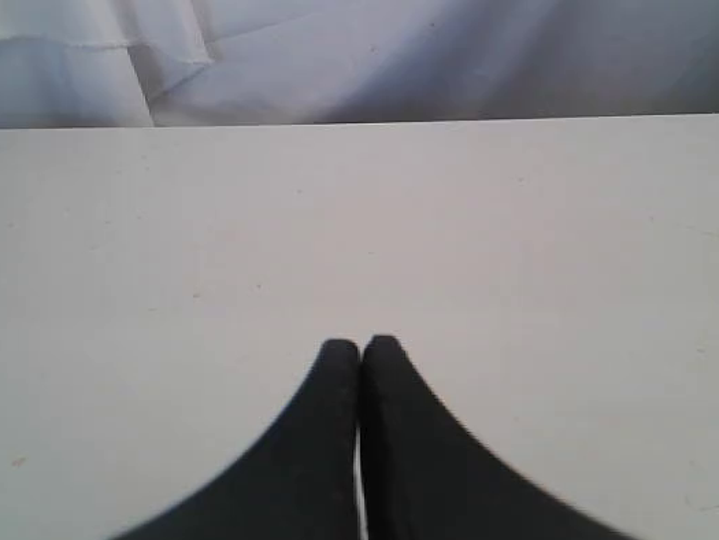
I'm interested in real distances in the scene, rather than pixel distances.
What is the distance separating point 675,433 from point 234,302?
0.268 meters

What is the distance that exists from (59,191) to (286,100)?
0.332 meters

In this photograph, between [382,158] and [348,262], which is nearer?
[348,262]

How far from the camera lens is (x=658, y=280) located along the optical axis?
0.442 meters

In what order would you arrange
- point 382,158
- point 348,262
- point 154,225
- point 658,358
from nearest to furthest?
point 658,358 → point 348,262 → point 154,225 → point 382,158

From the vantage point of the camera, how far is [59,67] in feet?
2.583

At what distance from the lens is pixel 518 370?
0.381 metres

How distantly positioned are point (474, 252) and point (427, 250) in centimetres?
3.3

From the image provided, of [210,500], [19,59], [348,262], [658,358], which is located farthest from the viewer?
[19,59]

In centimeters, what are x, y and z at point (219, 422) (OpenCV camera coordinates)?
(-7.4, 8.1, 36.3)

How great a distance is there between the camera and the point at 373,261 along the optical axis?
1.569 feet

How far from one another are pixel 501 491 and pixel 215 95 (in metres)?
0.841

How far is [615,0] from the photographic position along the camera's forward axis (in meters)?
0.760

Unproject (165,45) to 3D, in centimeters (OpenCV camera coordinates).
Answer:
(-23.5, -27.0, 80.2)

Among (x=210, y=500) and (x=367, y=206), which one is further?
(x=367, y=206)

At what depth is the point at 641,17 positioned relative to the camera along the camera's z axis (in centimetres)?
76.9

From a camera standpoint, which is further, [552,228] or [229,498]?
[552,228]

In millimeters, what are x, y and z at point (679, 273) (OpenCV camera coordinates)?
(210, 2, 447)

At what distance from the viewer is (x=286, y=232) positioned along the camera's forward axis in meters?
0.518

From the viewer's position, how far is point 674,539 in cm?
29.6

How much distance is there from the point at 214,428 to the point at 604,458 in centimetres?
19.5

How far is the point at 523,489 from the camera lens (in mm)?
71

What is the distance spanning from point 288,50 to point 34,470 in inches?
23.32
